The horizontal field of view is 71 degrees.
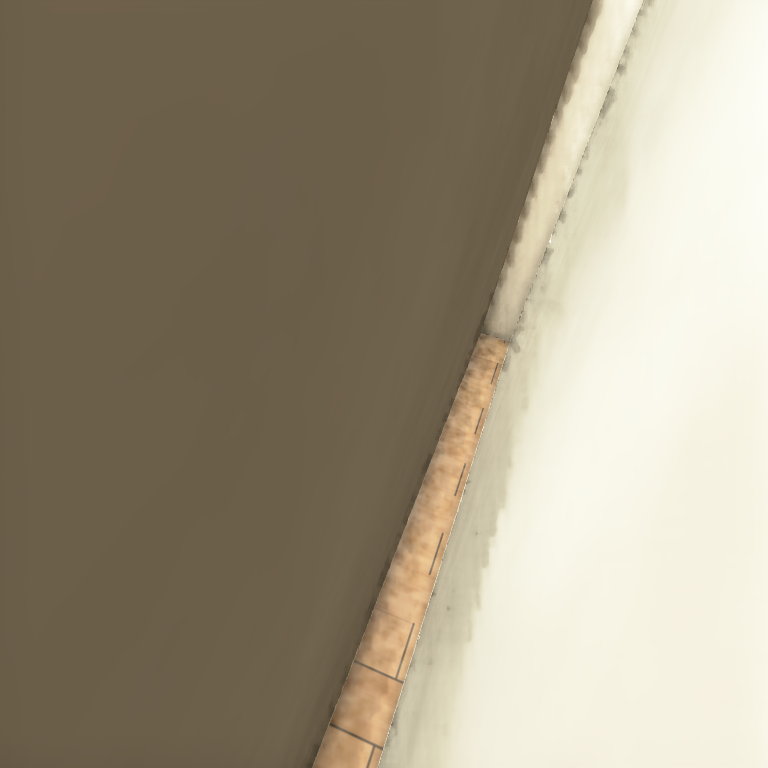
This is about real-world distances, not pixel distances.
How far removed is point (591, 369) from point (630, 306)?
2.46 inches

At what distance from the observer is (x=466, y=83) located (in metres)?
0.232

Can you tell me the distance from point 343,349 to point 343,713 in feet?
3.773

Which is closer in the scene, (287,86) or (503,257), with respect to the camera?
(287,86)

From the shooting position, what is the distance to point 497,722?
298 mm

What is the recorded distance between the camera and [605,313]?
0.406 metres

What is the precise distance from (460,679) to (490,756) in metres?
0.190

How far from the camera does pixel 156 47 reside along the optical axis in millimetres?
61

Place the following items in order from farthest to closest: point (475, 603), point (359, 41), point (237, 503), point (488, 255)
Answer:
1. point (488, 255)
2. point (475, 603)
3. point (237, 503)
4. point (359, 41)

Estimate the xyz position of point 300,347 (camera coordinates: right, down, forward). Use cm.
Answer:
(-2.2, -1.0, 14.3)

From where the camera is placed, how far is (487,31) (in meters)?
0.236

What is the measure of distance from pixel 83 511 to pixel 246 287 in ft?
0.155

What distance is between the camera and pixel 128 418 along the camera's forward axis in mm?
80

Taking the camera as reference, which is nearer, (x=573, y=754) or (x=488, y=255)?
(x=573, y=754)

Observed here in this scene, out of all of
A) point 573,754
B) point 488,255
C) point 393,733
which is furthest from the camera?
point 393,733

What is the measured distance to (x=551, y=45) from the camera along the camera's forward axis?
0.605 m

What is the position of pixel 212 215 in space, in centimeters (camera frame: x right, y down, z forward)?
(-2.6, -2.6, 8.3)

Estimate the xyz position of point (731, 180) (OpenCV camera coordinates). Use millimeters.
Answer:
(150, -88, 233)

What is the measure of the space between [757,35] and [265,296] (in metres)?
0.308

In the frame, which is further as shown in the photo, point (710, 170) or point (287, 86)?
point (710, 170)

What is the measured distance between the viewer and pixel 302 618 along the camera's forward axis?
0.995 feet

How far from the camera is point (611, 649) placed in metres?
0.185

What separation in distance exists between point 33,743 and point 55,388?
6.3 cm
